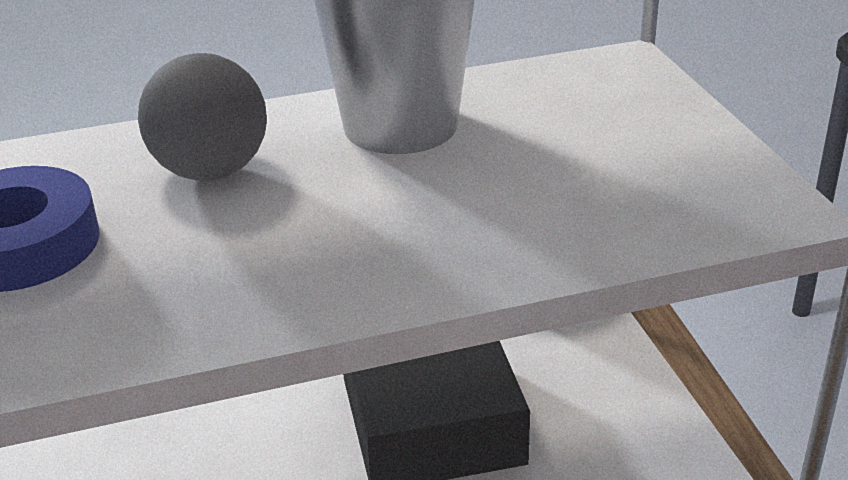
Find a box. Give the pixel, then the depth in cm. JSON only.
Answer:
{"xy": [440, 415], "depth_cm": 59.1}

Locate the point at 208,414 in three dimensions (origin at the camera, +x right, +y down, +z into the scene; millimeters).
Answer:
(-125, 102, 657)

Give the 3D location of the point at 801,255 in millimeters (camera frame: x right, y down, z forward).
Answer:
(154, 6, 462)

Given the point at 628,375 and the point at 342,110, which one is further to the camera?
the point at 628,375

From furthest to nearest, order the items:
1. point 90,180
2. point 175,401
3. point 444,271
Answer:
point 90,180, point 444,271, point 175,401

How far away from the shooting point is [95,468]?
0.62 m

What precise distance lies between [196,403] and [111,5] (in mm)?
2682

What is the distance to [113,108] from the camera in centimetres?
243.4

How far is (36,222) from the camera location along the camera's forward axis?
45.6 cm

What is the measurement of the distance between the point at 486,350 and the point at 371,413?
80mm

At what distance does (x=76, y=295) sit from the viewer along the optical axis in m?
0.45

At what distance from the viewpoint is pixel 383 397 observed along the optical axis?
60.4 cm

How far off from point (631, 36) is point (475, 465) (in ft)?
7.18

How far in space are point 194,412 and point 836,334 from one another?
1.181 feet

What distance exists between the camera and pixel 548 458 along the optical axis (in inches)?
24.43

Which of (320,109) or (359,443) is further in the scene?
(359,443)

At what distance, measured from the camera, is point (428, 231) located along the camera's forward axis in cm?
47.6

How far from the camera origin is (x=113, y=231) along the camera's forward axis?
48.3 cm
